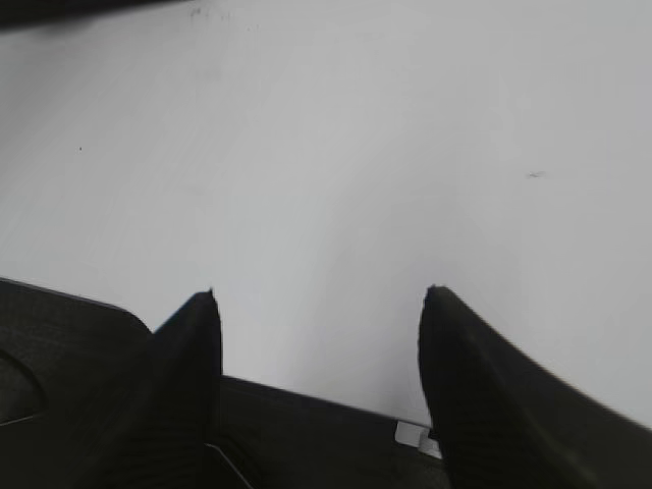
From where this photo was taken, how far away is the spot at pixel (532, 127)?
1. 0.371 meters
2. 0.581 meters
1.
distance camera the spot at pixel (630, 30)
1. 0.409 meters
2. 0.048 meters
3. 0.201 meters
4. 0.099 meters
1.
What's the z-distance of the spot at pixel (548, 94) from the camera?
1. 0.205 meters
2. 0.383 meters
2.
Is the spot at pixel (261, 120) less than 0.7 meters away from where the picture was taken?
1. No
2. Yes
2.
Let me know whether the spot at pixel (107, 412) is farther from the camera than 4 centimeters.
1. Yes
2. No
1.
